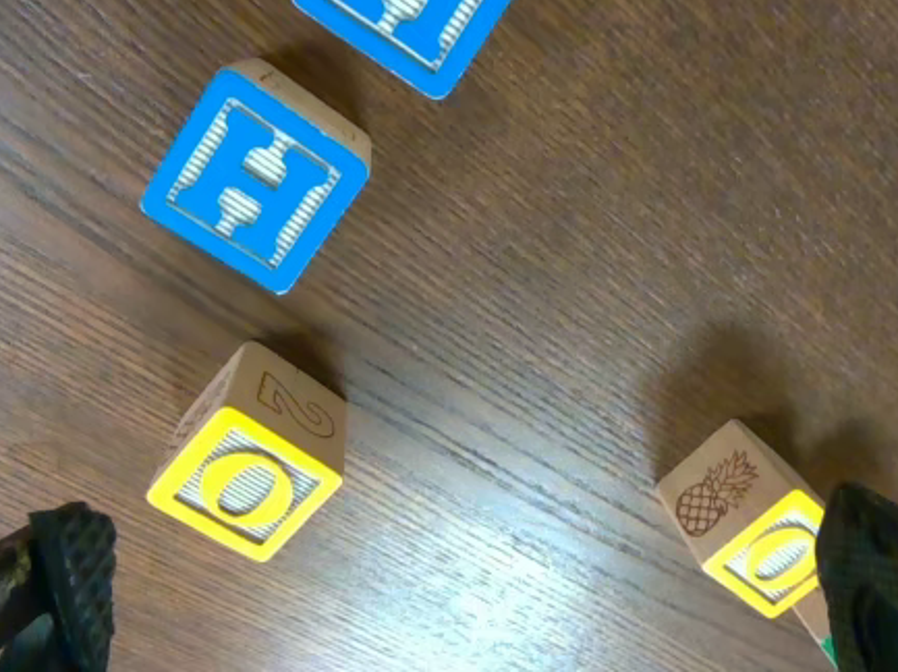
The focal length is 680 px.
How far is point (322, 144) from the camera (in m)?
0.115
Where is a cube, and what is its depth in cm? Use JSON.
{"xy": [247, 476], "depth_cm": 13.9}
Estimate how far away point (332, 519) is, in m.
0.183
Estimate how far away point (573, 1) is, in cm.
13.8
